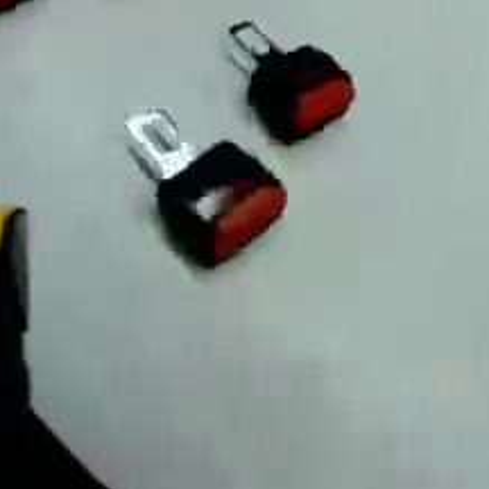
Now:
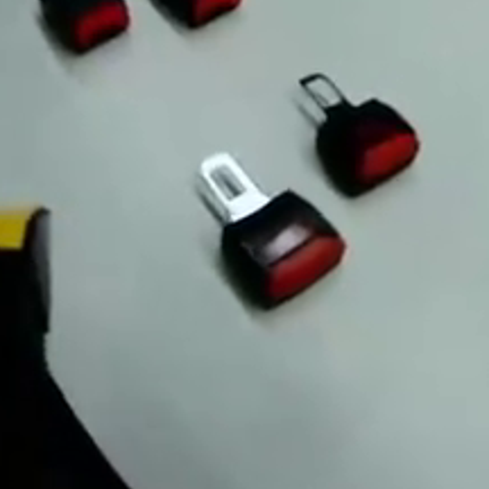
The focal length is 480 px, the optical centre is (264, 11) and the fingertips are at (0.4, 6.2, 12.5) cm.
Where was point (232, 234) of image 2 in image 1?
[168, 191]
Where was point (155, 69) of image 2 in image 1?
[76, 25]
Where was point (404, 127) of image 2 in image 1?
[338, 74]
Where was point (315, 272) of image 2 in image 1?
[258, 225]
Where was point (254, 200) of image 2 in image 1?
[188, 154]
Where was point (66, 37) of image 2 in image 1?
out of view
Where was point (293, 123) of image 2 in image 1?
[222, 72]
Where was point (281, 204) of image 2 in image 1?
[218, 156]
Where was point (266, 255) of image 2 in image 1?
[208, 211]
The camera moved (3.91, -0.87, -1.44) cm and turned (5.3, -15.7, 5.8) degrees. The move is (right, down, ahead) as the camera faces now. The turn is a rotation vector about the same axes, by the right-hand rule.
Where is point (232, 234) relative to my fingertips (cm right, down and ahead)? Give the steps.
In image 1: (168, 191)
Lens distortion: large, but it mostly cancels out here
Corrected for the turn = (168, 191) rotated by (-5.3, 15.7, -5.8) degrees = (321, 244)
Disparity in x = 321 - 232 = 89 px
Pixels from centre = 321 - 264 = 57 px
Depth = (focal length * move right - pixels from centre * move ahead) / disparity = (480 * 3.91 - 57 * (-1.44)) / 89 = (1876.8 - (-82.08)) / 89 = 1958.88 / 89 = 22.0 cm
Right of the camera ~ -1.6 cm
Down from the camera ~ 11.1 cm
Offset = (right, down, depth) - fingertips = (-1.6, 11.1, 22.0) - (0.4, 6.2, 12.5) = (-2.0, 4.9, 9.5) cm
Between the fingers? no
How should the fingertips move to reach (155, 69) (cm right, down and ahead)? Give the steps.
In image 1: (76, 25)
Lens distortion: too large to triangulate
Depth ~ 32.5 cm
Right of the camera ~ -7.6 cm
Down from the camera ~ 4.0 cm
Offset = (right, down, depth) - fingertips = (-7.6, 4.0, 32.5) - (0.4, 6.2, 12.5) = (-8.0, -2.2, 20.0) cm
Between the fingers? no
